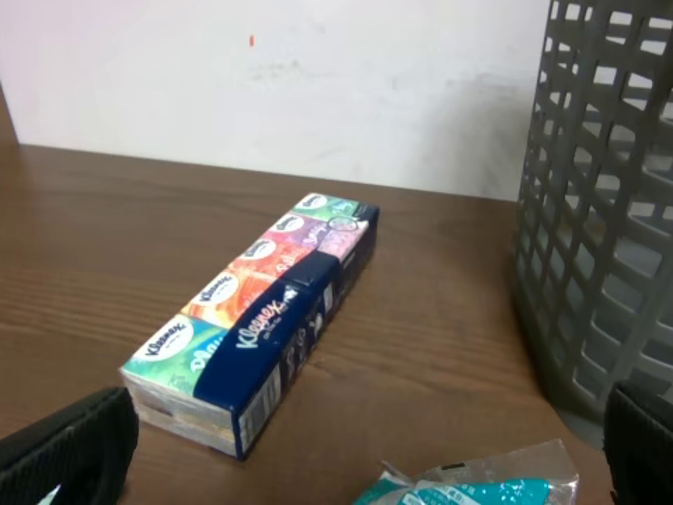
Query: Could you work out the distance between the point at [555, 236] and the point at [13, 284], in meters? Return JSON.
Result: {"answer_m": 0.433}
Query: Report the depth value at the point at [651, 197]. In meters, please. Return JSON.
Result: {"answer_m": 0.193}
Query: Find the depth of the point at [257, 272]. In meters, please. Return JSON.
Result: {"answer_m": 0.331}
Query: From where this photo was taken, how far away is the point at [555, 236], in meters? Return JSON.
Result: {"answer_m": 0.290}
Query: Is the point at [347, 218] farther from the camera than the point at [411, 73]? Return JSON.
Result: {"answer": false}
Query: Which one is closer to the lens, the point at [13, 284] or the point at [56, 131], in this image? Return JSON.
Result: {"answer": "point at [13, 284]"}
Query: Distance from the point at [347, 218] to the point at [257, 272], in meters? Return JSON.
Result: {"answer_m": 0.118}
